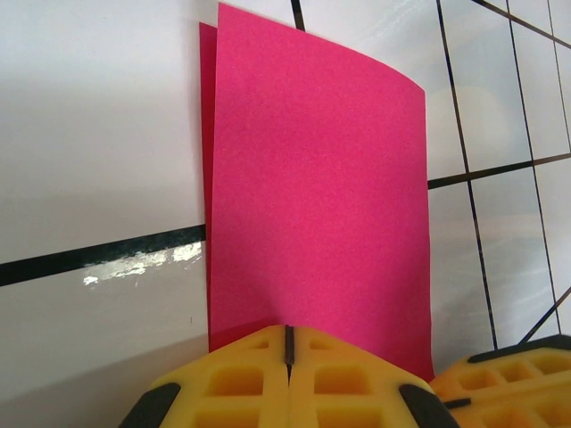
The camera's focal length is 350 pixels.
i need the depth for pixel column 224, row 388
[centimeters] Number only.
7.4
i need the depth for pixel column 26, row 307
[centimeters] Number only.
6.5
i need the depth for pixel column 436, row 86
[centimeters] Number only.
16.6
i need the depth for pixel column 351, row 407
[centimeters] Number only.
5.8
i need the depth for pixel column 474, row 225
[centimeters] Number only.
17.7
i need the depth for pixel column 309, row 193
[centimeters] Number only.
10.9
